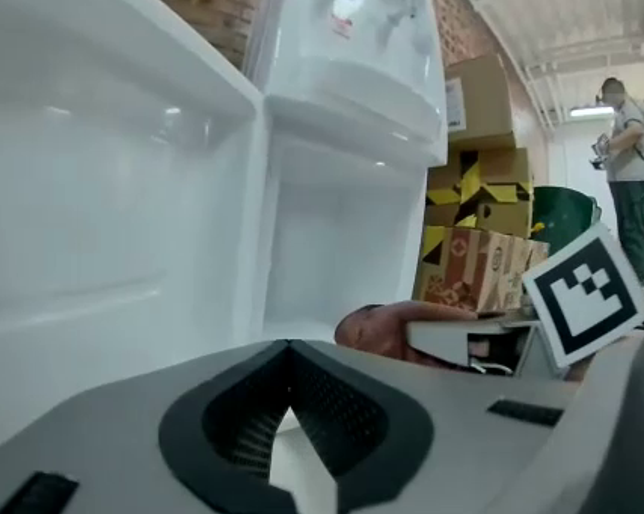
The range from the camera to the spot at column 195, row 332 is 18.8 cm.
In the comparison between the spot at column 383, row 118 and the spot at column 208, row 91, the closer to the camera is the spot at column 208, row 91.
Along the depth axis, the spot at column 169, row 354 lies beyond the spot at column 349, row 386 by 9.3 cm.
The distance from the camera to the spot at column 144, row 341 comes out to 14.1 cm.
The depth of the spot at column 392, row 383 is 7.4 cm.
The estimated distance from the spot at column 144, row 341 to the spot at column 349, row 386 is 16.0 cm.
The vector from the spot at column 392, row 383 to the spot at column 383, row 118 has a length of 26.6 cm.
